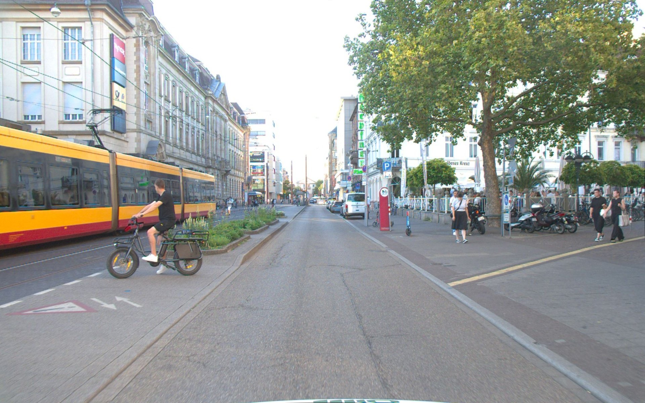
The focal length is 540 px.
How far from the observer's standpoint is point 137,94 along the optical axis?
51364mm

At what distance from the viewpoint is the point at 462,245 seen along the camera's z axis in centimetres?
1804

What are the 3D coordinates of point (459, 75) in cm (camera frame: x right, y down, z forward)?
(489, -435, 2016)

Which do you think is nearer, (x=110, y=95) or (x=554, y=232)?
(x=554, y=232)

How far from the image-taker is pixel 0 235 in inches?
531

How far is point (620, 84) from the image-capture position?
2108 cm

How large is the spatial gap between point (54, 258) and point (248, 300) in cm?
864

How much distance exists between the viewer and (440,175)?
123 ft

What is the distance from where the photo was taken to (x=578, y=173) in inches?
1351

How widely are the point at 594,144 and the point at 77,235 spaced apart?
60470 millimetres

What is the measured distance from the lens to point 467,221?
21833mm

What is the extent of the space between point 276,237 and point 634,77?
15430 millimetres

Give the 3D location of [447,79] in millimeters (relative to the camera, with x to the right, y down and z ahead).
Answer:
(5383, -5073, 24328)

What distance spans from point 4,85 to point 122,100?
9.23 metres

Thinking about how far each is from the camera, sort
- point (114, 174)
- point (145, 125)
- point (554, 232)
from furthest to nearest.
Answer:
point (145, 125) → point (554, 232) → point (114, 174)

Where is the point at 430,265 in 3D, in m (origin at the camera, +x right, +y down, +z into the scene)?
(2.53, 1.57, 13.36)

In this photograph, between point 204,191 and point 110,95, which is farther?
point 110,95

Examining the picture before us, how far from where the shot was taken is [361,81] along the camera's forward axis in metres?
25.6

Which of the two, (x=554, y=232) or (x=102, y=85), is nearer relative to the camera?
(x=554, y=232)

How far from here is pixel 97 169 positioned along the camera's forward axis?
1987cm

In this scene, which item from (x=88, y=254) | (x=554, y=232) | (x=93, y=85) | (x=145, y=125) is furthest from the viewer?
(x=145, y=125)

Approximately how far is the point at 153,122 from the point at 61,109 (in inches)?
438

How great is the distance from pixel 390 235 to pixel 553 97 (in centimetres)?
1329
